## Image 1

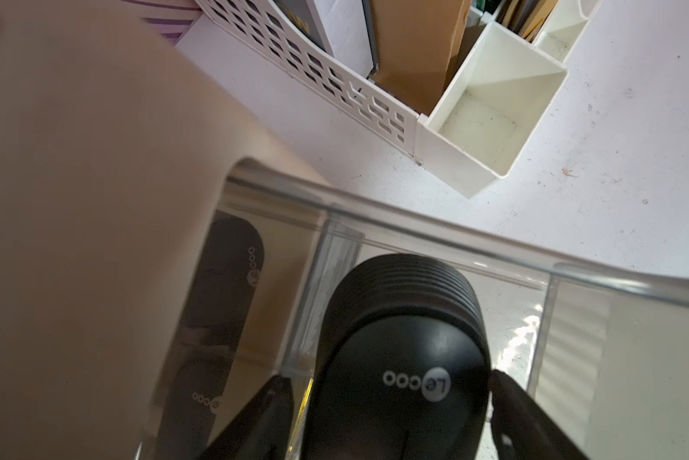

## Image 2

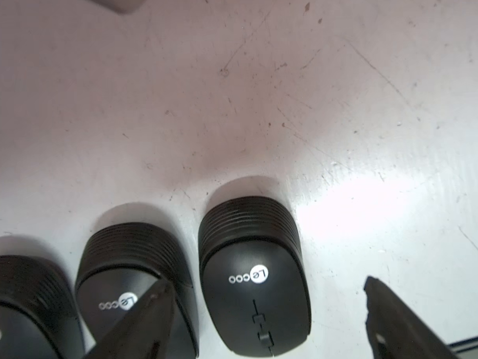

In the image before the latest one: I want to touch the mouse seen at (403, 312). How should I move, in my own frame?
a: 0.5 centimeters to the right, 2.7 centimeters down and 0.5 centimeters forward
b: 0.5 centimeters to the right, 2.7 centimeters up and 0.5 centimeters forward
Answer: b
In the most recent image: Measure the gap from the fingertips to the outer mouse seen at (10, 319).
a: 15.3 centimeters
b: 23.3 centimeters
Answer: a
